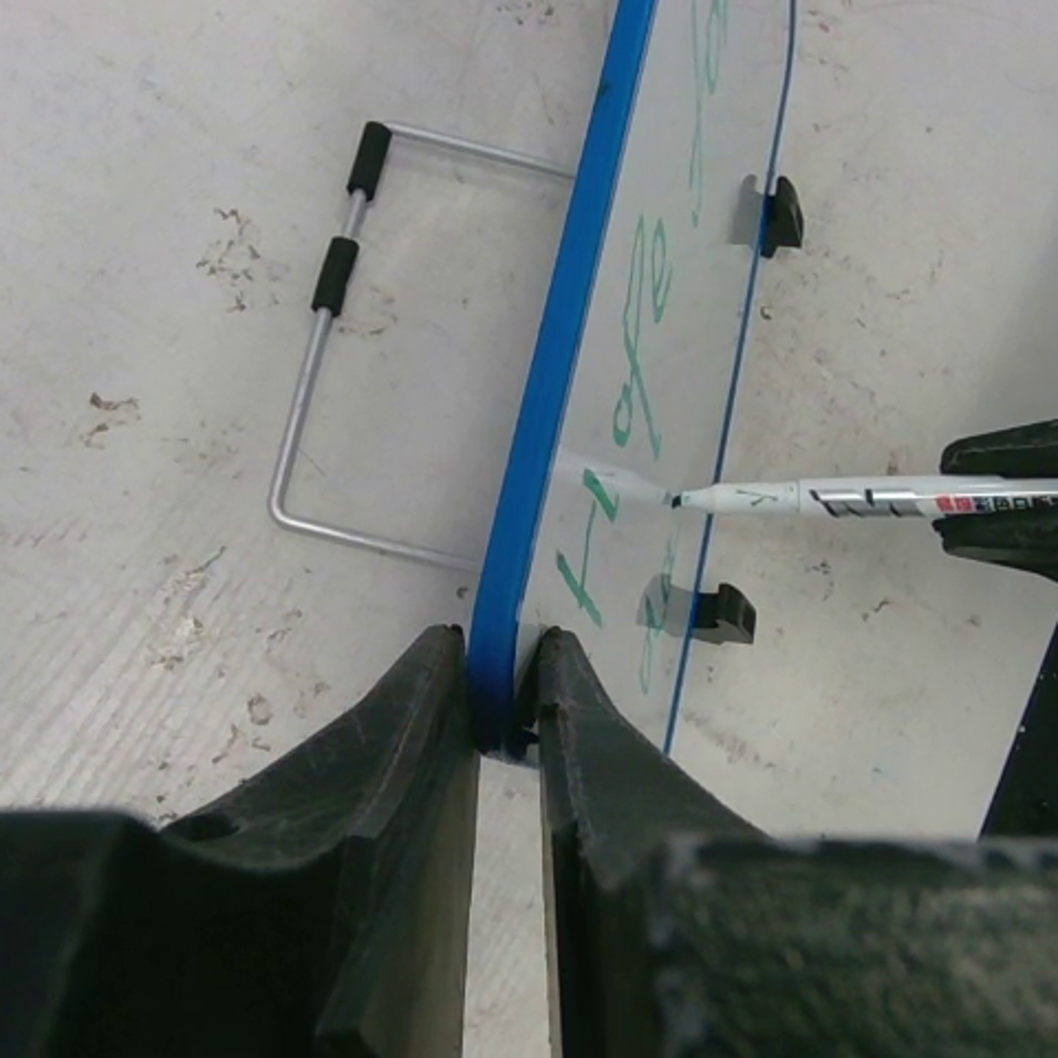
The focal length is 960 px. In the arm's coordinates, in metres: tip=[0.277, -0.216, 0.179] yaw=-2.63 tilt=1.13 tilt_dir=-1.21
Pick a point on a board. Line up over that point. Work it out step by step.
Board: pixel (627, 402)
Going straight down, the gripper lands at: (502, 649)
Error right in the image ≈ 0.025 m
Error up in the image ≈ 0.047 m
Image right, in the arm's axes = (cos(yaw), sin(yaw)) = (cos(-2.63), sin(-2.63)) = (-0.872, -0.490)
Image up, in the arm's axes = (-sin(yaw), cos(yaw)) = (0.490, -0.872)
Move = error right × image right + error up × image up = 0.025 × (-0.872, -0.490) + 0.047 × (0.490, -0.872) = (0.001, -0.053) m
Goal = tip + move = (0.277, -0.216) + (0.001, -0.053) = (0.278, -0.269) m
Distance to move = √(0.001² + (-0.053)²) = 0.053 m
Already lined up (within 0.02 m)? 0.053 ≥ 0.02, so no
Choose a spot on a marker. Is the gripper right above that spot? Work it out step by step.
Marker: pixel (847, 497)
Going straight down, the gripper lands at: (502, 649)
Error right in the image ≈ 0.104 m
Error up in the image ≈ 0.047 m
Image right, in the arm's axes = (cos(yaw), sin(yaw)) = (cos(-2.63), sin(-2.63)) = (-0.872, -0.490)
Image up, in the arm's axes = (-sin(yaw), cos(yaw)) = (0.490, -0.872)
Move = error right × image right + error up × image up = 0.104 × (-0.872, -0.490) + 0.047 × (0.490, -0.872) = (-0.068, -0.092) m
Goal = tip + move = (0.277, -0.216) + (-0.068, -0.092) = (0.209, -0.308) m
Distance to move = √((-0.068)² + (-0.092)²) = 0.114 m
Lined up (within 0.02 m)? 0.114 ≥ 0.02, so no
